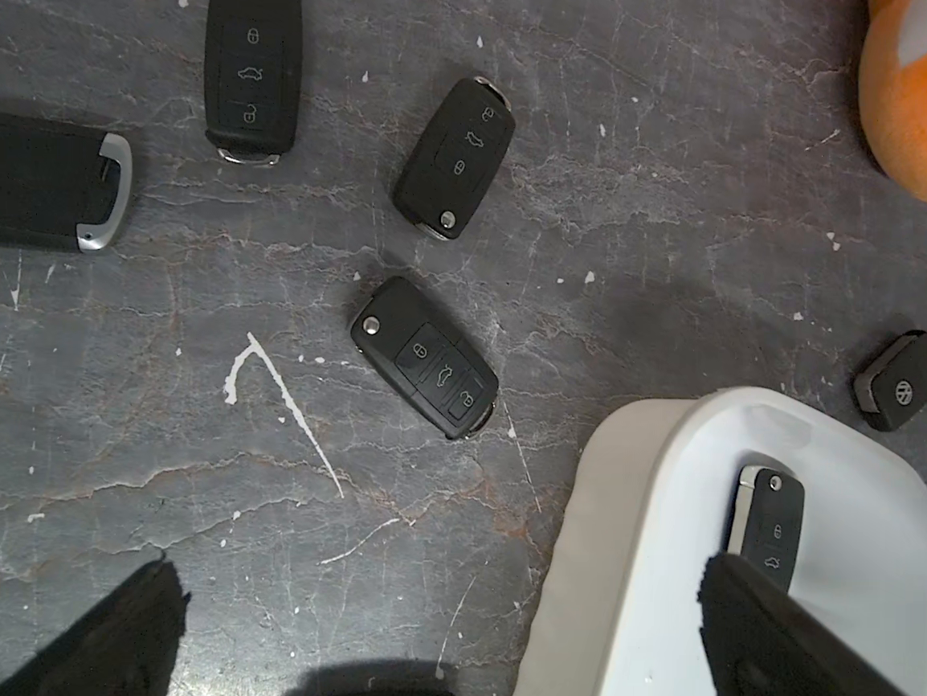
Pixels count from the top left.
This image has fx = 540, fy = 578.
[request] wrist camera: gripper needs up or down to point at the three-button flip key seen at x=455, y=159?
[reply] up
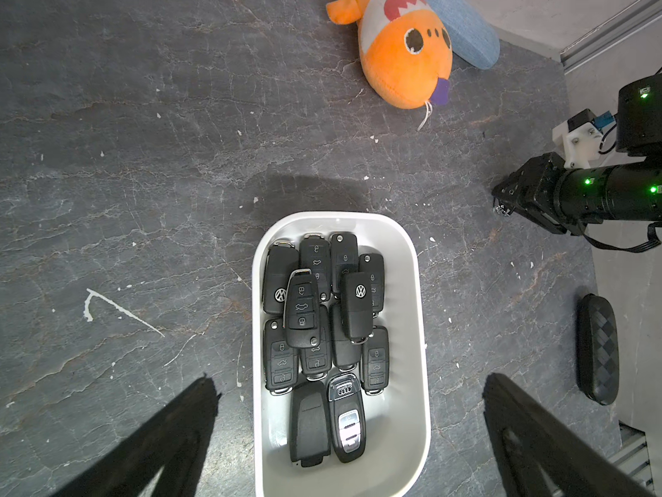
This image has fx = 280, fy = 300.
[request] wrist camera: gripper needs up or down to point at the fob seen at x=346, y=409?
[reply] down
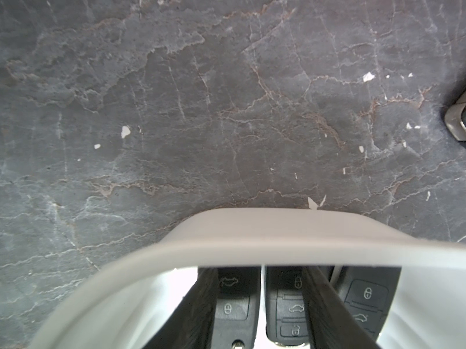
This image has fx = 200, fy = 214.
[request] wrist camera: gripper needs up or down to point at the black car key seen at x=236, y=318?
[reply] down
